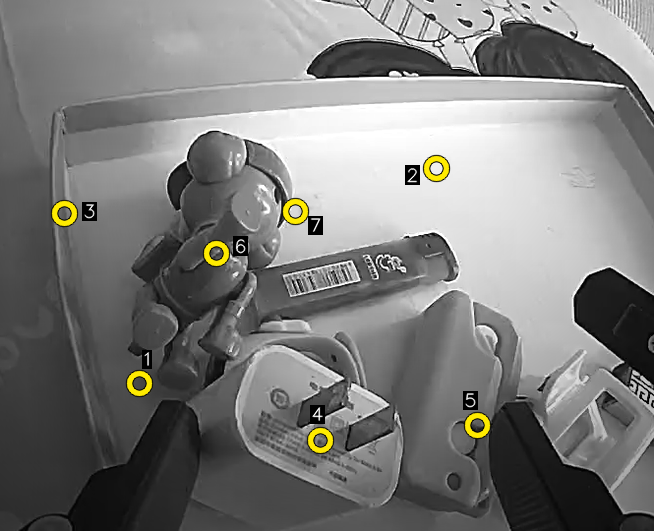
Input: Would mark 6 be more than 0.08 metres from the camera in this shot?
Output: Yes.
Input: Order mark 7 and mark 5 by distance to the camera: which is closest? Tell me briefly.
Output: Should be mark 5.
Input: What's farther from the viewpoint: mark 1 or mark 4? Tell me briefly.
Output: Mark 1 is farther.
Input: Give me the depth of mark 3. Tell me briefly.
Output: It's 0.178 metres away.
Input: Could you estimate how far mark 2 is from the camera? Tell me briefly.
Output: Depth: 0.259 metres.
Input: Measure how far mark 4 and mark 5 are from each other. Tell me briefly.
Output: My estimate is 0.085 metres.
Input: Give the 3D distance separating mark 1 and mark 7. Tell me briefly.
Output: Just about 0.087 metres.
